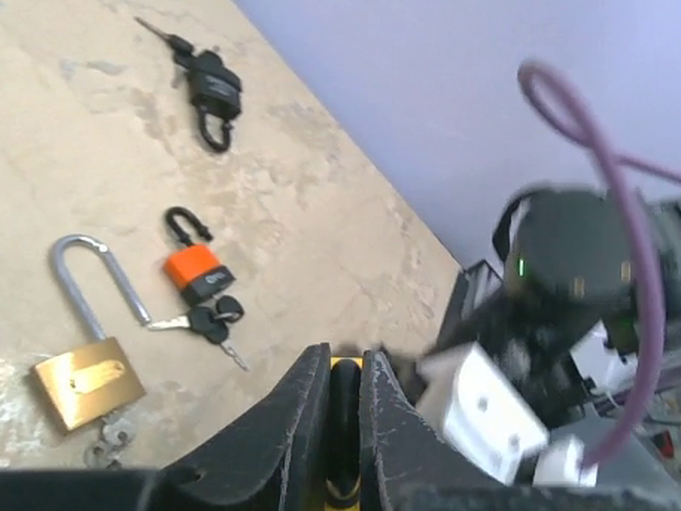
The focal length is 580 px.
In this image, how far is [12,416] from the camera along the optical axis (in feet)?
1.116

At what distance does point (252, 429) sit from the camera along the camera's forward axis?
0.302 ft

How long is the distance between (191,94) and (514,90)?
414 mm

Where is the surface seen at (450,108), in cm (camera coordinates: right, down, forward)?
(15.2, -20.3, 79.3)

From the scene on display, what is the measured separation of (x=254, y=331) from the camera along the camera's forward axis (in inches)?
19.72

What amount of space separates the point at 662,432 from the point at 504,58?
74.8 centimetres

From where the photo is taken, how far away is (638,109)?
28.02 inches

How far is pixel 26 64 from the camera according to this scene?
480 mm

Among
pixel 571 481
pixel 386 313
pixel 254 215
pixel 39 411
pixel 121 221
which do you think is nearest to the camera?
pixel 571 481

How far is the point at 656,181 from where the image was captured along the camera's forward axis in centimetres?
73.4

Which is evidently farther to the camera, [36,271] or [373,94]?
[373,94]

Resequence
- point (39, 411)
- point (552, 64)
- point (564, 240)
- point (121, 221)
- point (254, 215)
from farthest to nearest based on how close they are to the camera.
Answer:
point (552, 64) → point (254, 215) → point (121, 221) → point (39, 411) → point (564, 240)

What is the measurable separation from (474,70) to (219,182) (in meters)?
0.390

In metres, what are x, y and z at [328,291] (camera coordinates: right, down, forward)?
(-0.012, 0.037, 0.601)

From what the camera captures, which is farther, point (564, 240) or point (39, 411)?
point (39, 411)

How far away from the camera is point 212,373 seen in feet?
1.474

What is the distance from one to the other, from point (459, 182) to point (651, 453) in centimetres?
60.4

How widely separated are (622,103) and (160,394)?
2.101ft

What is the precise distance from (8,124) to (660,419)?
1067 millimetres

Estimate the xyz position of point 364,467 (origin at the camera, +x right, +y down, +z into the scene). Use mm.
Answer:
(3, 28, 76)

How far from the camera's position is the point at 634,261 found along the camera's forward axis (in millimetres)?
253

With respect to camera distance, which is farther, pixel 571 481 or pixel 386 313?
pixel 386 313

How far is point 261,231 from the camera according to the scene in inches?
22.61
